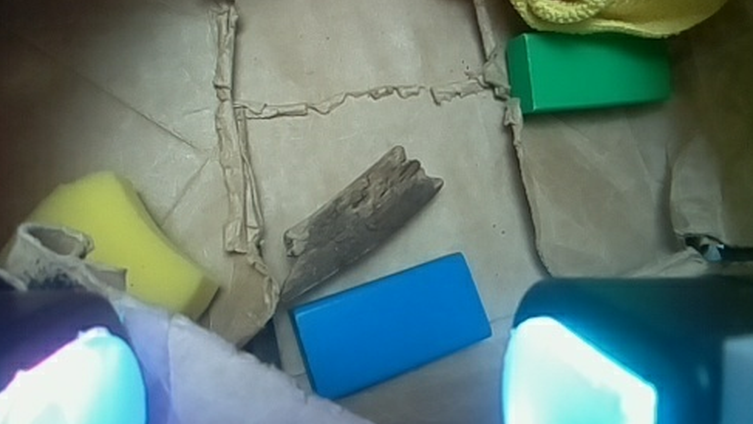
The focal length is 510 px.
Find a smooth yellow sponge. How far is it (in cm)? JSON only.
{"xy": [101, 205], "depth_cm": 14.7}
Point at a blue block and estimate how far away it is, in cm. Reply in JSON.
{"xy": [368, 333], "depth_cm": 16.7}
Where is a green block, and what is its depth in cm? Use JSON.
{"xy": [557, 70], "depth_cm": 18.6}
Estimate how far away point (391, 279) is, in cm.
17.2
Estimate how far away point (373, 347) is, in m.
0.166
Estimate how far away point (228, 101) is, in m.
0.188
